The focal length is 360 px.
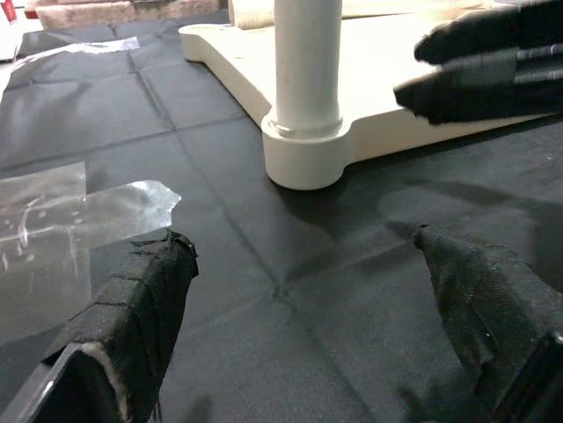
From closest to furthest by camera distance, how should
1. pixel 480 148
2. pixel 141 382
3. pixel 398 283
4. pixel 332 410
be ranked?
pixel 141 382 → pixel 332 410 → pixel 398 283 → pixel 480 148

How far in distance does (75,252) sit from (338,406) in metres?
0.15

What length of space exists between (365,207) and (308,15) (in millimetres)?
106

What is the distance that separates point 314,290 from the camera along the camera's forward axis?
16.1 cm

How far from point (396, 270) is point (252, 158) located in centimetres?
13.9

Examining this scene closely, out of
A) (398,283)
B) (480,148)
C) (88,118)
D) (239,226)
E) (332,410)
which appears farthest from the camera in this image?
(88,118)

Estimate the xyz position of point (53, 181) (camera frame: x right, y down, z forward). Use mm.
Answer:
(-156, -21, 237)

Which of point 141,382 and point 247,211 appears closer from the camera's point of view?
point 141,382

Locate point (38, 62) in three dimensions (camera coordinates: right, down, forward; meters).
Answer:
(-0.327, -0.200, 0.467)

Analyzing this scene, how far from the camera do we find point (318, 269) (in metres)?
0.17

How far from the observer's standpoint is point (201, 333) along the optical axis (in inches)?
5.66

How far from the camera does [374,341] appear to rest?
14.0 centimetres

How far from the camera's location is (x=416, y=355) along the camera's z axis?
13.6cm

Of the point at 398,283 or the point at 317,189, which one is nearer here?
the point at 398,283

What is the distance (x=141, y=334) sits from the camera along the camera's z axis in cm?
6.9

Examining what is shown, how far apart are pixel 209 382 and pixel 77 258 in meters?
0.10

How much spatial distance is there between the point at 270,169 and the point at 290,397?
14.3 cm

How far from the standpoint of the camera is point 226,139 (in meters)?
0.29

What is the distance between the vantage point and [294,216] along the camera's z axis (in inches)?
8.06

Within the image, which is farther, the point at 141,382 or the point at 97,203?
the point at 97,203

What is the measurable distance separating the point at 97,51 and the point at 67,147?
0.30 meters

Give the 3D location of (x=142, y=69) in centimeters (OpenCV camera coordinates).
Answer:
(-17.5, -17.8, 43.6)

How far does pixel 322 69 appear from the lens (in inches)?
7.34
